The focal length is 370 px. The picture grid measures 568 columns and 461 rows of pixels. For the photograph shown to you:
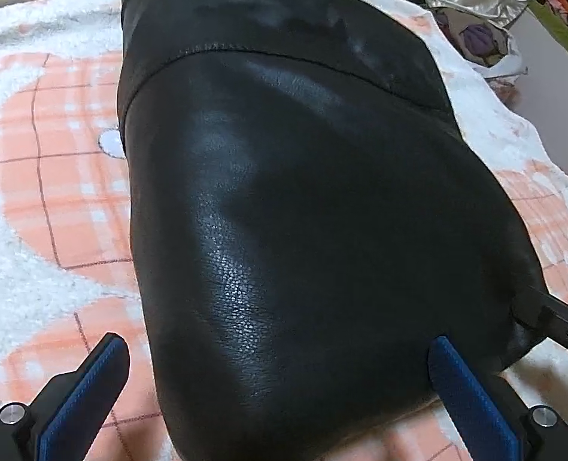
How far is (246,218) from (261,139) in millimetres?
30

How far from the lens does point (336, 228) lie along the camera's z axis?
0.12 metres

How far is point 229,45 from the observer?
14.1 centimetres

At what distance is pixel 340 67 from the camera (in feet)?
0.53

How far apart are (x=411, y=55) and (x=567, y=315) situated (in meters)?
0.17

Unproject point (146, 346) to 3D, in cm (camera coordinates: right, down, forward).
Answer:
(-6.0, 5.0, 14.8)

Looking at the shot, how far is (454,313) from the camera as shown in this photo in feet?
0.44

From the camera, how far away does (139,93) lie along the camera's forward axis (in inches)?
5.56

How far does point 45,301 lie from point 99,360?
2.89 inches

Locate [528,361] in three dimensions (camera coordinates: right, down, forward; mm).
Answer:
(179, 94, 214)

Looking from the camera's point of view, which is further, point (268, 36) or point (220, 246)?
point (268, 36)

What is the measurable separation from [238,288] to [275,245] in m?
0.02

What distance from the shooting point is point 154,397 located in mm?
134

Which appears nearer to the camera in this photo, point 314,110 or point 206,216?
point 206,216

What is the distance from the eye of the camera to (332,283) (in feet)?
0.37

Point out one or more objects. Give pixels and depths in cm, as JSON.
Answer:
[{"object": "folded black leather garment", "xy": [300, 216], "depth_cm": 11.7}]

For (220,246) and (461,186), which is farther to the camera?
(461,186)

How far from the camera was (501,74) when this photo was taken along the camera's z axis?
1192 millimetres
